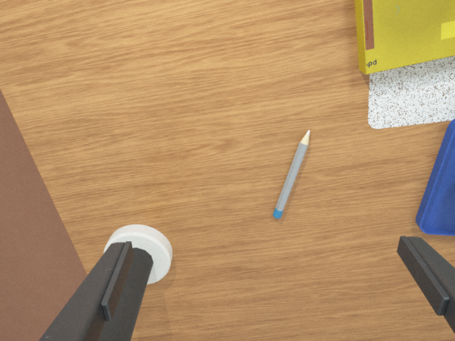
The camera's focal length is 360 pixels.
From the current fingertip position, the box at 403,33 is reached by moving 15.4 cm to the right, 3.6 cm up and 27.0 cm forward.
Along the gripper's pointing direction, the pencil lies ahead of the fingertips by 28.6 cm.
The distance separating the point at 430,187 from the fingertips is 39.2 cm.
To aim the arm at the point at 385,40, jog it 13.8 cm to the right and 3.0 cm up.
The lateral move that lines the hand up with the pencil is 6.4 cm to the right.
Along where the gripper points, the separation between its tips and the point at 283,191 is 28.8 cm.
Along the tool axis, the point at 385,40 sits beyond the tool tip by 27.0 cm.
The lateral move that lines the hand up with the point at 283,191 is 5.6 cm to the right.
